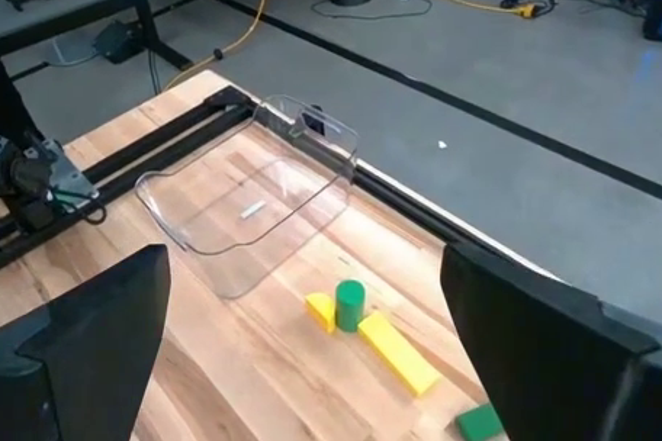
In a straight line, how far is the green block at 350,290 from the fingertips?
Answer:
About 40.2 centimetres.
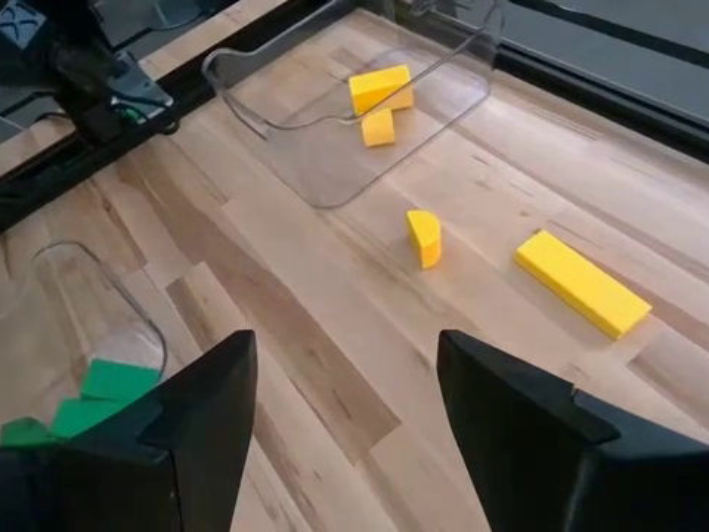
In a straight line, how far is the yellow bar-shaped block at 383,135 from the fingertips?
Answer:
About 39.8 centimetres.
